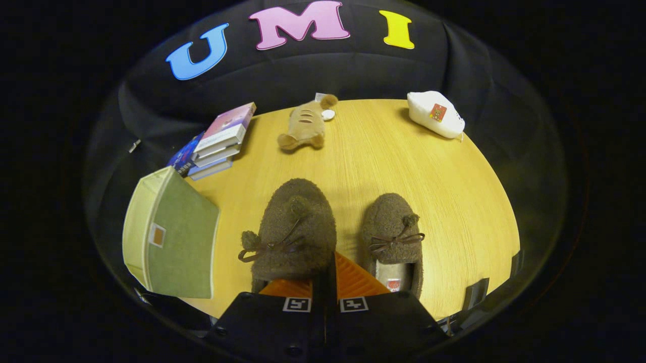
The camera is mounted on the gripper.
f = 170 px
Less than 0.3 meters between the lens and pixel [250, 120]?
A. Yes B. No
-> B. No
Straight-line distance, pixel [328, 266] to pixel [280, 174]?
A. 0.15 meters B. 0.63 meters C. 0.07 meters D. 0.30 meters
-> D. 0.30 meters
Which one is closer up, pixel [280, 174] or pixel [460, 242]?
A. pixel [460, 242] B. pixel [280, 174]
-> A. pixel [460, 242]
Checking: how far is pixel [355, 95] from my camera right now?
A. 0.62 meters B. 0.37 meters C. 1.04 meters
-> A. 0.62 meters
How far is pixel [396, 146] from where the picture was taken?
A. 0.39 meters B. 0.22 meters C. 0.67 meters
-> A. 0.39 meters
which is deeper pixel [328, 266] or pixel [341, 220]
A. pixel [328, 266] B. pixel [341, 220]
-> B. pixel [341, 220]
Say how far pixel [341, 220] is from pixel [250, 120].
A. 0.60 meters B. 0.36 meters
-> A. 0.60 meters
